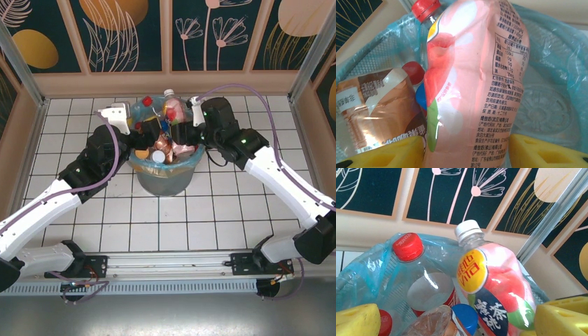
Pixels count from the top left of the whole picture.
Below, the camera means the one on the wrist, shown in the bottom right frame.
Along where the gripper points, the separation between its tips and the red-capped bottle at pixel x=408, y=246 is 10.8 centimeters.
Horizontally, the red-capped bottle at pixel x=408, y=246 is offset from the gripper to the left.
